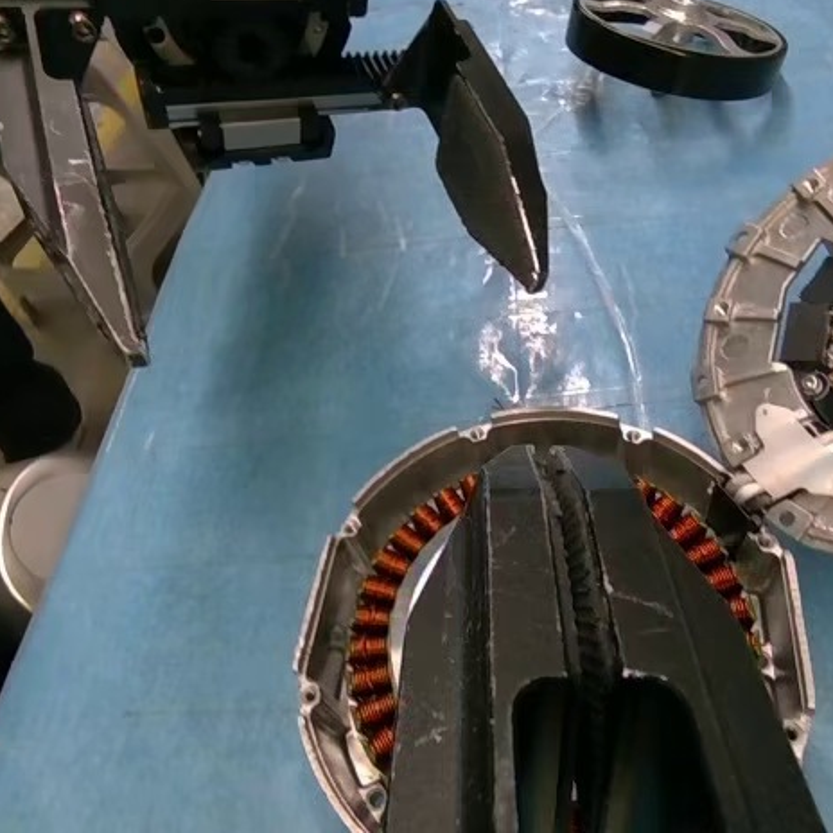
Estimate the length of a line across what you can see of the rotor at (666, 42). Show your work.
True size ≈ 7.8 cm
Opposite edges: (570, 23), (781, 65)
Size in the image = √((781 − 570)² + (65 − 23)²) = 215 px
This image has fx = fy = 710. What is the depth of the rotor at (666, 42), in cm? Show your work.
Depth = focal length × true size / size in the image = 710 × 7.8 / 215 = 25.8 cm
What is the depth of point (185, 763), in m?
0.156
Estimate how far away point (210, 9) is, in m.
0.149
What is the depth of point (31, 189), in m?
0.121
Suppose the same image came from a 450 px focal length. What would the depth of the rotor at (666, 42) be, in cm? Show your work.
Depth = focal length × true size / size in the image = 450 × 7.8 / 215 = 16.3 cm
